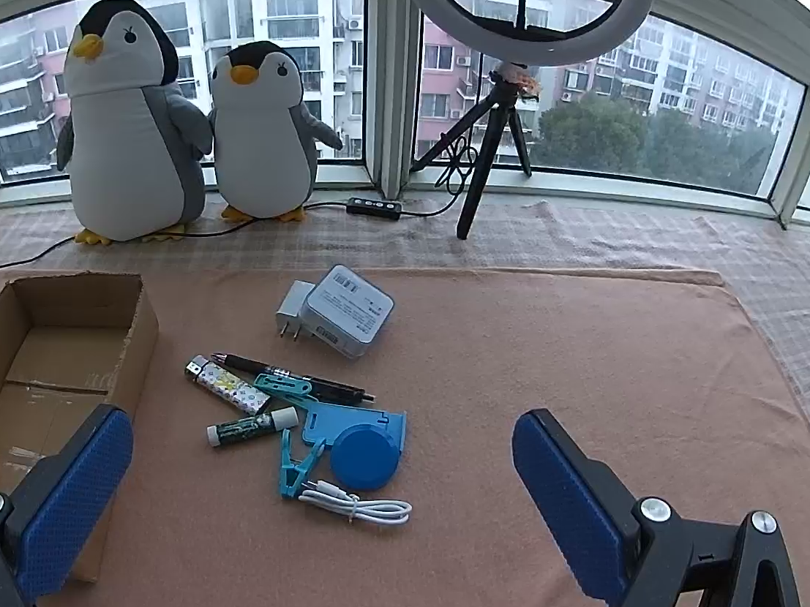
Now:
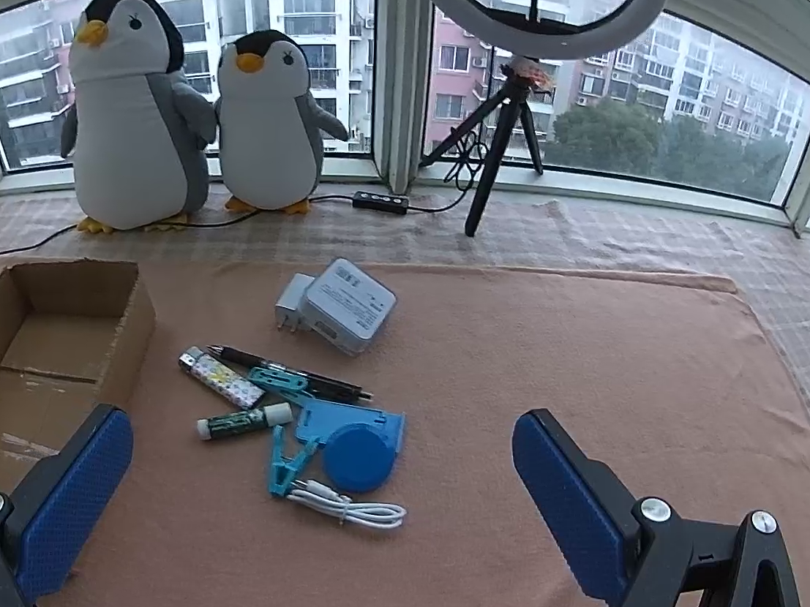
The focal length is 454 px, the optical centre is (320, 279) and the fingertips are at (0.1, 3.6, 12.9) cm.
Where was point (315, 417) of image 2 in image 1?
[320, 420]
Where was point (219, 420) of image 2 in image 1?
[227, 426]
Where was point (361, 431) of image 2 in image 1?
[366, 431]
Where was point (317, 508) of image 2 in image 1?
[327, 508]
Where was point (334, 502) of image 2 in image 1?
[343, 501]
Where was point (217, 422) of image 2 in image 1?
[226, 428]
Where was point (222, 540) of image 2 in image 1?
[234, 542]
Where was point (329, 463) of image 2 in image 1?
[336, 464]
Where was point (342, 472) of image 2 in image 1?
[349, 471]
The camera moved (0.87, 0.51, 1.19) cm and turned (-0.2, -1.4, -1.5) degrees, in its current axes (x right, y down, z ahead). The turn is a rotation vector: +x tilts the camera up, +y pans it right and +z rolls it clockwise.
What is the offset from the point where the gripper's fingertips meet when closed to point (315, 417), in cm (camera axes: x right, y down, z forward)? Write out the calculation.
Match in image 1: (320, 420)
Lens distortion: small
With the camera's turn undone = (320, 420) rotated by (0.2, 1.4, 1.5) degrees = (327, 418)
Shift in x = 327 - 315 = 12 px
Pixels from centre = 327 - 320 = 7 px
Depth = (focal length * move right - pixels from centre * move ahead) / shift = (454 * 0.87 - 7 * 1.19) / 12 = (394.98 - 8.33) / 12 = 386.65 / 12 = 32.2 cm
Right of the camera ≈ -0.4 cm
Down from the camera ≈ 10.2 cm
Offset = (right, down, depth) - fingertips = (-0.4, 10.2, 32.2) - (0.1, 3.6, 12.9) = (-0.5, 6.6, 19.3) cm
Between the fingers? no
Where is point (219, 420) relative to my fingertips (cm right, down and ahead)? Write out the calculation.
Match in image 1: (227, 426)
Lens distortion: small
With the camera's turn undone = (227, 426) rotated by (0.2, 1.4, 1.5) degrees = (235, 421)
Shift in x = 235 - 219 = 16 px
Pixels from centre = 235 - 320 = -85 px
Depth = (focal length * move right - pixels from centre * move ahead) / shift = (454 * 0.87 - (-85) * 1.19) / 16 = (394.98 - (-101.15)) / 16 = 496.13 / 16 = 31.0 cm
Right of the camera ≈ -7.3 cm
Down from the camera ≈ 10.2 cm
Offset = (right, down, depth) - fingertips = (-7.3, 10.2, 31.0) - (0.1, 3.6, 12.9) = (-7.4, 6.6, 18.1) cm
Between the fingers? no
